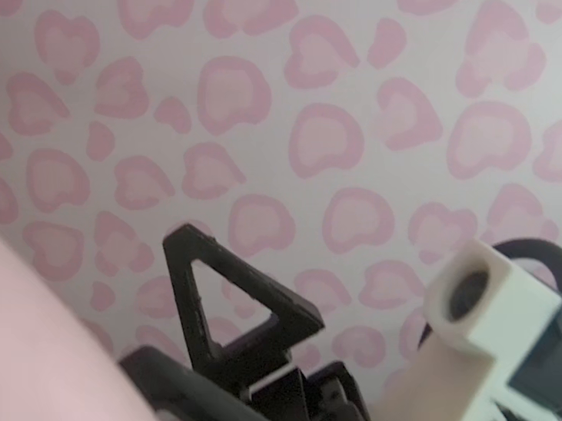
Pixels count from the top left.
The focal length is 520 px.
In this image, the depth of pixel (194, 140) is roughly 0.512 m.
Measured point to point, pixel (108, 18) and pixel (193, 70) are 0.088 m apart.
Looking through the camera, pixel (250, 73) is about 0.490 m away.
Between pixel (108, 18) and pixel (188, 283), the one that lies farther from the camera is pixel (108, 18).
The Euclidean distance from pixel (241, 46) to pixel (194, 140) measures 0.094 m.
